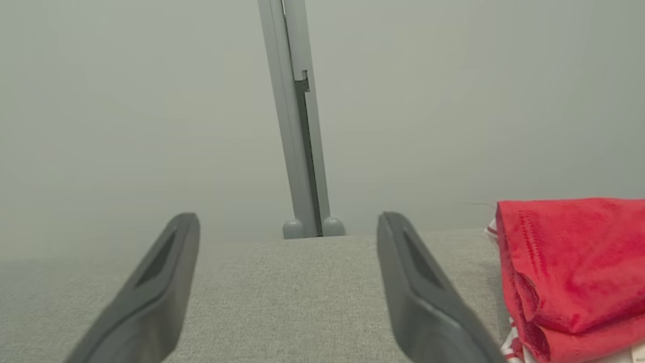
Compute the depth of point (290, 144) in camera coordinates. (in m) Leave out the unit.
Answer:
0.745
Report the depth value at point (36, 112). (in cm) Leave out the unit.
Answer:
75.8
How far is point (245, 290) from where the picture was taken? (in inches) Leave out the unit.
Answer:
14.5
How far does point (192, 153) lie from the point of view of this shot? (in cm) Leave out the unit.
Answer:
76.2
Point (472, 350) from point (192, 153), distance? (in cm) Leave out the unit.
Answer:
73.7
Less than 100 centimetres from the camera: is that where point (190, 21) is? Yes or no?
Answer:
Yes.
